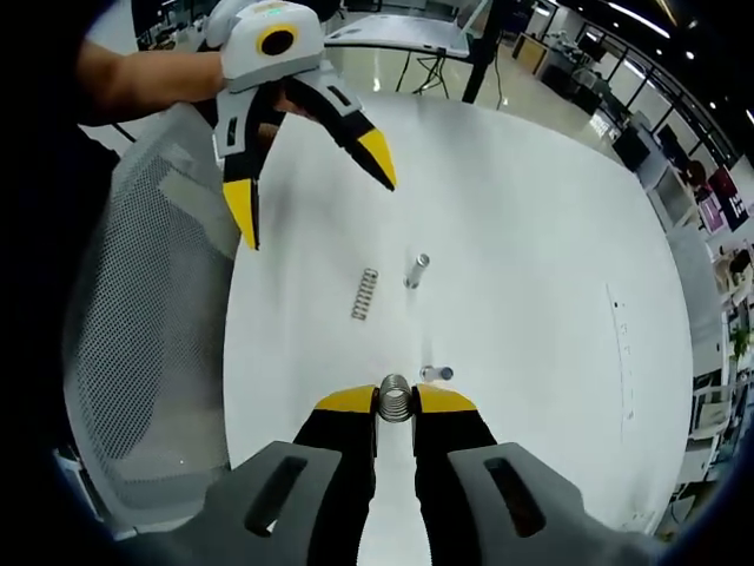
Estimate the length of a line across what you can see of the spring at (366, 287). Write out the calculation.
True size ~ 5.5 cm
Opposite edges: (357, 319), (372, 269)
Size in pixels = sqrt((372 - 357)**2 + (319 - 269)**2) = 52 px
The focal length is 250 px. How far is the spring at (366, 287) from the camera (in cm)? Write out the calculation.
Depth = focal length * true size / size in pixels = 250 * 5.5 / 52 = 26.4 cm
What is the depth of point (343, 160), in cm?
33.1
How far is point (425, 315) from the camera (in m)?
0.26
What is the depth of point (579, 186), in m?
0.40
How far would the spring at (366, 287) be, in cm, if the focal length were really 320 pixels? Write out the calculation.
Depth = focal length * true size / size in pixels = 320 * 5.5 / 52 = 33.8 cm
